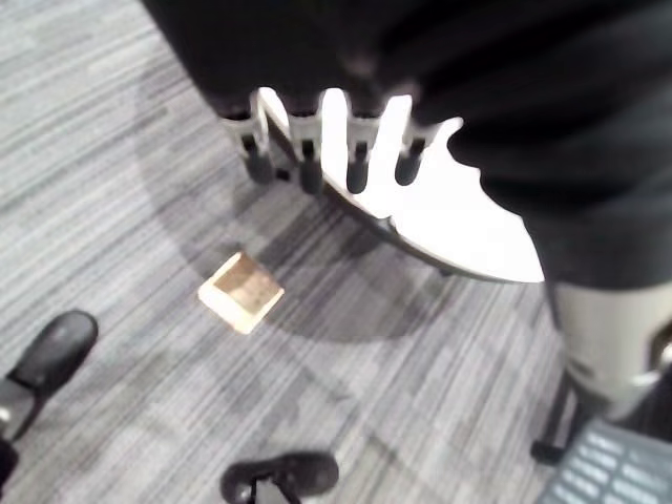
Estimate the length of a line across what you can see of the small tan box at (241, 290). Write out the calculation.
Physical size: about 11.9 cm
Edge pixels: (219, 316), (261, 268)
Size in the image = sqrt((261 - 219)^2 + (316 - 268)^2) = 64 px
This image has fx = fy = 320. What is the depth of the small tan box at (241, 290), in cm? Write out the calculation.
Distance from the camera = focal length * physical size / size in the image = 320 * 11.9 / 64 = 59.5 cm
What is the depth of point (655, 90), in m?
0.063
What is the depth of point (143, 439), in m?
0.515
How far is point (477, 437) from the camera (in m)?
0.750
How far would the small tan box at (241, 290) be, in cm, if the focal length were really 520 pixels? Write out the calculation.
Distance from the camera = focal length * physical size / size in the image = 520 * 11.9 / 64 = 96.7 cm
